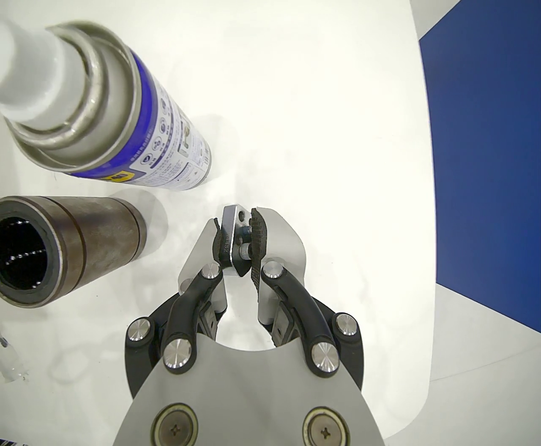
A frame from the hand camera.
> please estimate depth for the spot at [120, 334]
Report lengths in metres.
Approx. 0.157m.
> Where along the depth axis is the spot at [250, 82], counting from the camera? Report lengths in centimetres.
Approx. 14.0cm.
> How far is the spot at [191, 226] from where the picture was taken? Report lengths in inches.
Approx. 5.9in.
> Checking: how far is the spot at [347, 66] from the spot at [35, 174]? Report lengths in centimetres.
Approx. 24.5cm.
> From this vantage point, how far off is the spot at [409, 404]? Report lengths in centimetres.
Approx. 16.1cm.
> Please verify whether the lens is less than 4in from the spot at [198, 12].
No.
